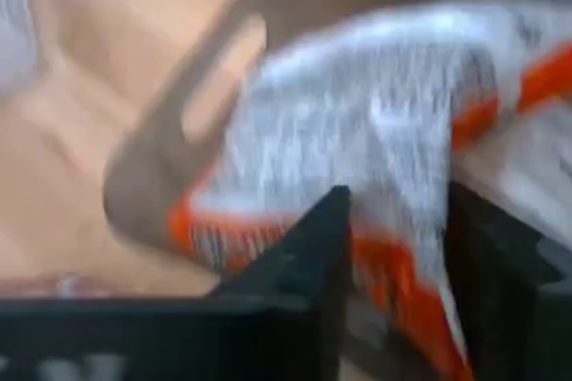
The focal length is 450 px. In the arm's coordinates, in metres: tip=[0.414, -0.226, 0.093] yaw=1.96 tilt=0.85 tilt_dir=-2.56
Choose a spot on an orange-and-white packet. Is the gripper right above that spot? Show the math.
Orange-and-white packet: at (379, 128)
Going straight down, the gripper lands at: (391, 209)
Gap right in the image: about -0.002 m
Gap up in the image: about 0.017 m
Image right, in the arm's axes = (cos(yaw), sin(yaw)) = (cos(1.96), sin(1.96)) = (-0.379, 0.925)
Image up, in the arm's axes = (-sin(yaw), cos(yaw)) = (-0.925, -0.379)
Move = gap right * image right + gap up * image up = -0.002 * (-0.379, 0.925) + 0.017 * (-0.925, -0.379) = (-0.015, -0.008) m
Target = tip + move = (0.414, -0.226) + (-0.015, -0.008) = (0.399, -0.234) m
Length of the move = sqrt((-0.015)^2 + (-0.008)^2) = 0.017 m
Lined up (within 0.02 m)? 0.017 < 0.02, so yes
